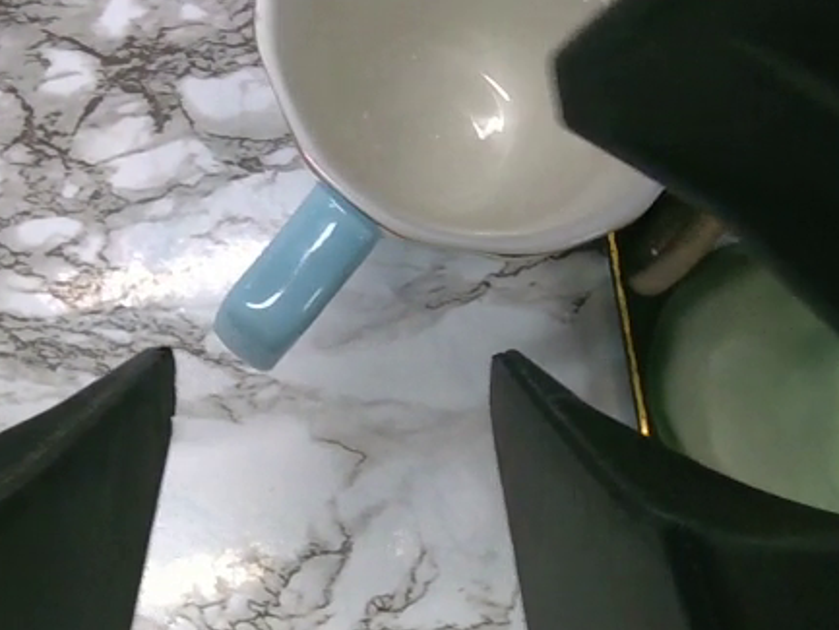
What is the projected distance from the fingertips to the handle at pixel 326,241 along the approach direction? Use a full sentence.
The forward offset of the handle at pixel 326,241 from the gripper's fingertips along the gripper's axis is 2.6 centimeters.

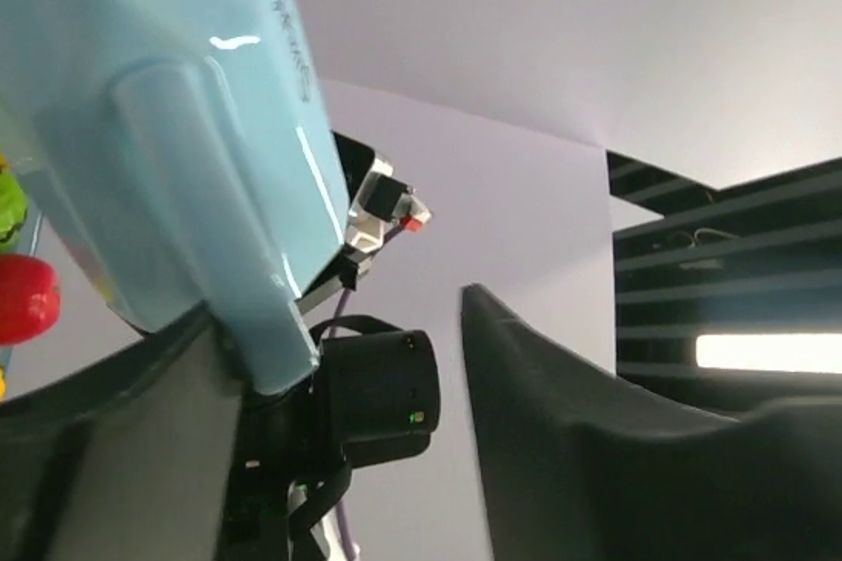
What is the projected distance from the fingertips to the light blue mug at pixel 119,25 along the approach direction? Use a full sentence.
The forward offset of the light blue mug at pixel 119,25 from the gripper's fingertips along the gripper's axis is 2.3 centimeters.

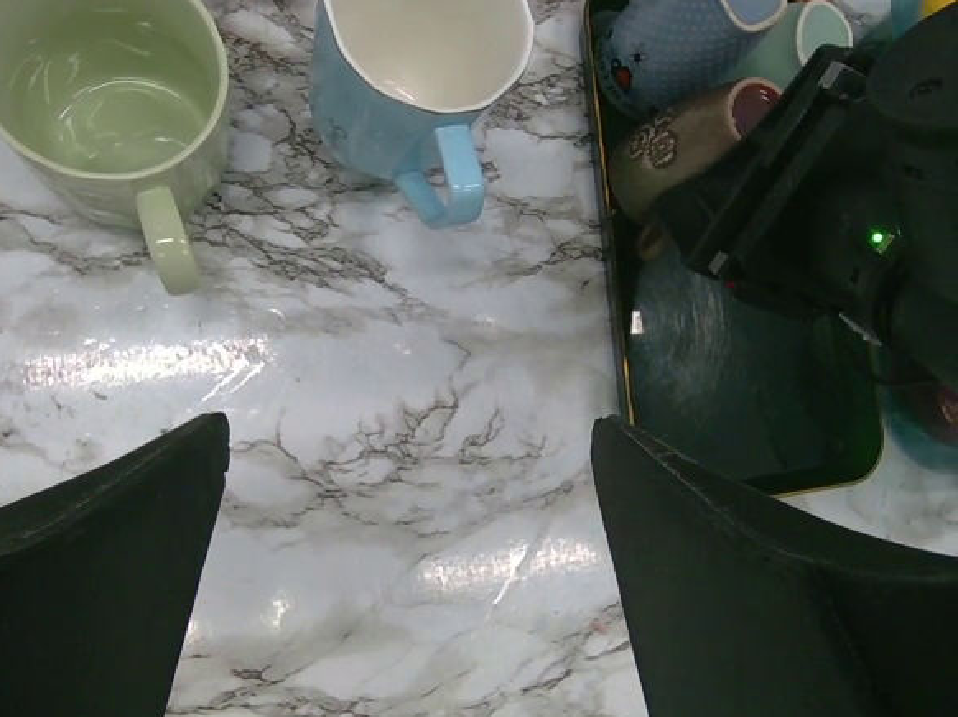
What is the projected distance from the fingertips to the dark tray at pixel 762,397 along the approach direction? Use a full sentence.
The forward offset of the dark tray at pixel 762,397 from the gripper's fingertips along the gripper's axis is 15.2 centimeters.

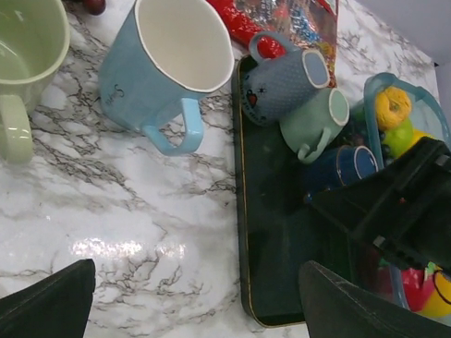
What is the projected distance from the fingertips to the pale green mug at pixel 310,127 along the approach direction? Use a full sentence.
The forward offset of the pale green mug at pixel 310,127 from the gripper's fingertips along the gripper's axis is 29.1 centimeters.

